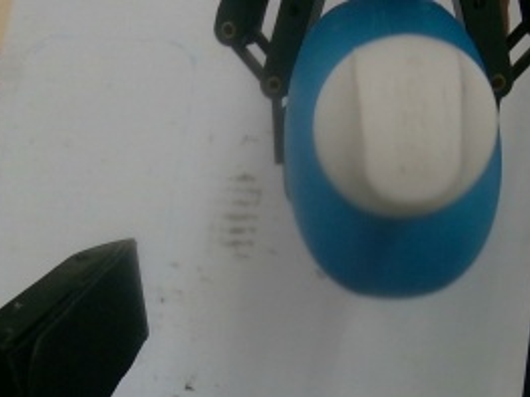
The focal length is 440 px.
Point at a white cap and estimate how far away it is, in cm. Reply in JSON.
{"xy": [404, 109], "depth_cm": 7.5}
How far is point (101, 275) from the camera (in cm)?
7.7
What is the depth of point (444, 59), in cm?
7.4
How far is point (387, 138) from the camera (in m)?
0.075
